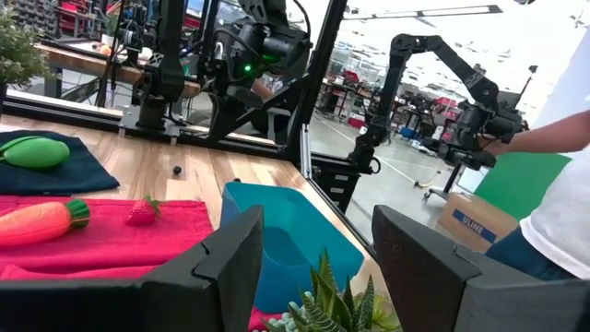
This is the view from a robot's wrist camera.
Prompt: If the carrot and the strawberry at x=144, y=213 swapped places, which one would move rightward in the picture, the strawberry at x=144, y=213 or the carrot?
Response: The carrot

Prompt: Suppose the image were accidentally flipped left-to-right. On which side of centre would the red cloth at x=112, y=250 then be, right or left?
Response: Right

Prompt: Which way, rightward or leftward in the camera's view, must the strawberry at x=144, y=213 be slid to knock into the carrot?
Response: Leftward

